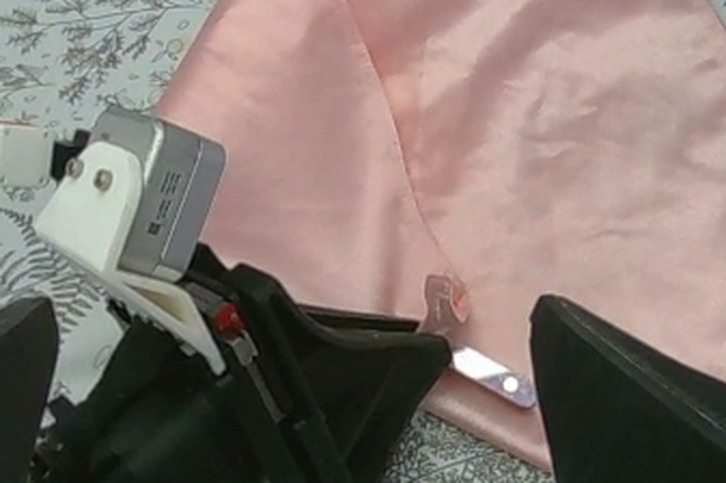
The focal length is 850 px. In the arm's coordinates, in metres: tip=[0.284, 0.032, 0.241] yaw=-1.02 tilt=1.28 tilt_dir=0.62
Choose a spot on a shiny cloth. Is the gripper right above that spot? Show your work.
Shiny cloth: pixel (466, 70)
Where the gripper would land: (422, 464)
Offset right in the image ~ 0.031 m
Offset up in the image ~ 0.185 m
Image right, in the arm's axes = (cos(yaw), sin(yaw)) = (cos(-1.02), sin(-1.02)) = (0.523, -0.852)
Image up, in the arm's axes = (-sin(yaw), cos(yaw)) = (0.852, 0.523)
Move = offset right * image right + offset up * image up = 0.031 * (0.523, -0.852) + 0.185 * (0.852, 0.523) = (0.174, 0.070) m
Goal = tip + move = (0.284, 0.032) + (0.174, 0.070) = (0.458, 0.102) m
Distance to move = sqrt(0.174**2 + 0.070**2) = 0.188 m
Lined up (within 0.02 m)? 0.188 >= 0.02, so no
